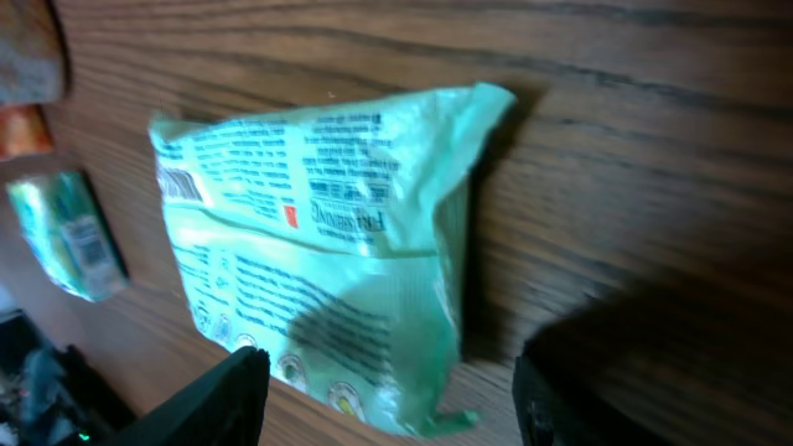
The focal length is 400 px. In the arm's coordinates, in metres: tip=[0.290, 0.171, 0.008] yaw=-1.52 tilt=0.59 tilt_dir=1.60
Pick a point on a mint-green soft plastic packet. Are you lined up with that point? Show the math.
Mint-green soft plastic packet: at (315, 193)
Spot straight below the gripper: (392, 368)
Gap right in the image: about -0.024 m
Gap up in the image: about 0.038 m
Image right, in the arm's axes = (cos(yaw), sin(yaw)) = (cos(-1.52), sin(-1.52)) = (0.051, -0.999)
Image up, in the arm's axes = (-sin(yaw), cos(yaw)) = (0.999, 0.051)
Move = gap right * image right + gap up * image up = -0.024 * (0.051, -0.999) + 0.038 * (0.999, 0.051) = (0.037, 0.026) m
Target = tip + move = (0.290, 0.171) + (0.037, 0.026) = (0.327, 0.197) m
Distance to move = sqrt(0.037^2 + 0.026^2) = 0.045 m
Lined up (within 0.02 m)? 0.045 >= 0.02, so no
